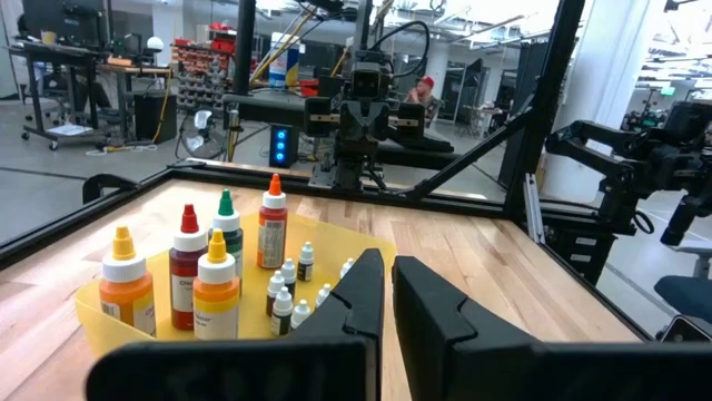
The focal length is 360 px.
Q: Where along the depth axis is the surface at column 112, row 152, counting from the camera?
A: 292.4 centimetres
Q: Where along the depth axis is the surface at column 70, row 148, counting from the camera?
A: 288.5 centimetres
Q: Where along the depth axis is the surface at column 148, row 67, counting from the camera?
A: 336.0 centimetres
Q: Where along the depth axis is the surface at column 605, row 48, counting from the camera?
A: 319.6 centimetres
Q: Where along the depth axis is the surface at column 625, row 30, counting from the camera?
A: 308.2 centimetres
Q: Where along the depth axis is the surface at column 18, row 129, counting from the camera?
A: 309.8 centimetres
